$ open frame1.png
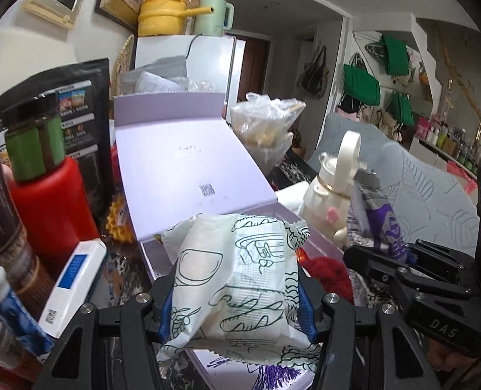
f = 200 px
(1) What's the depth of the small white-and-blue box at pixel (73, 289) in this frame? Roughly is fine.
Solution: 11 centimeters
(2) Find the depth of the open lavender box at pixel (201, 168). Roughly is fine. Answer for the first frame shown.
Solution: 30 centimeters
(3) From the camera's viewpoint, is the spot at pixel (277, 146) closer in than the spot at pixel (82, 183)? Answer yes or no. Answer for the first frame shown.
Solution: no
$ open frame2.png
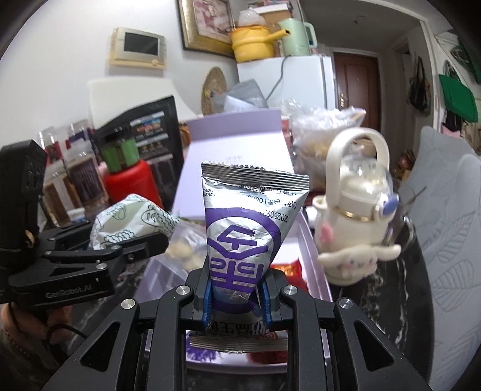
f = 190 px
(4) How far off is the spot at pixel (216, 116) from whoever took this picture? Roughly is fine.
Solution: 39 centimeters
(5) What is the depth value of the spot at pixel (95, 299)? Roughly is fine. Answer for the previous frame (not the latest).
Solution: 14 centimeters
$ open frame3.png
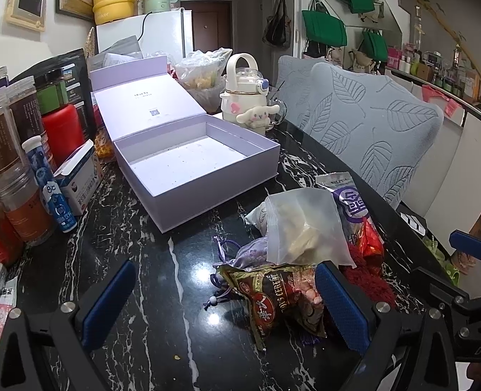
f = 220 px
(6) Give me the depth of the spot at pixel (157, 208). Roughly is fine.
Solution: 24 centimeters
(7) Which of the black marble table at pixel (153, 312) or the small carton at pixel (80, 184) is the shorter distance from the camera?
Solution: the black marble table
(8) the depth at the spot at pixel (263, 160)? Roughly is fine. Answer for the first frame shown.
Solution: 46 centimeters
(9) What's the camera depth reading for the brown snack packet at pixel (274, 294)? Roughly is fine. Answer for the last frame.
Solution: 15 centimeters
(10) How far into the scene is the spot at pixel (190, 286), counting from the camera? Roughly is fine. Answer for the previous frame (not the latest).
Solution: 8 centimeters
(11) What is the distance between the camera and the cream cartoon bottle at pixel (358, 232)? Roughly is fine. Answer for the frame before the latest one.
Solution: 16 centimeters
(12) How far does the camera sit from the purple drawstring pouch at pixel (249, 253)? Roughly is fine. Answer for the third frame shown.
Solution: 18 centimeters
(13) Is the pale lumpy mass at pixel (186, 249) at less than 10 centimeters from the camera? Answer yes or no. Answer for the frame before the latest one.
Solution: no
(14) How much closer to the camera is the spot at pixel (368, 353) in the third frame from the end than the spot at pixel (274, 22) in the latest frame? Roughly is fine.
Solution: 174 centimeters
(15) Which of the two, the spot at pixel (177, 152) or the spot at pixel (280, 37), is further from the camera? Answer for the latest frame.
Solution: the spot at pixel (280, 37)
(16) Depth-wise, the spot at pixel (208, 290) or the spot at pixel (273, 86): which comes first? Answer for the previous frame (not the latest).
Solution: the spot at pixel (208, 290)
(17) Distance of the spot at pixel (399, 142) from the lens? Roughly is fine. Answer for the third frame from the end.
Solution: 184 centimeters
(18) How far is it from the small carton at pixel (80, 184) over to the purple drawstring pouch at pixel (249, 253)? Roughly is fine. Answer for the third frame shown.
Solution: 29 centimeters
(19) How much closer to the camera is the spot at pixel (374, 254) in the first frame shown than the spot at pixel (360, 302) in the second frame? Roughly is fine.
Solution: 7 centimeters
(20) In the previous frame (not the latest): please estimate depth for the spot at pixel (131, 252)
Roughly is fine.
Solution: 11 centimeters
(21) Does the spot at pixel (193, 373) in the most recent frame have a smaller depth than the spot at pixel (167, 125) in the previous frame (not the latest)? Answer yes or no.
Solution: yes
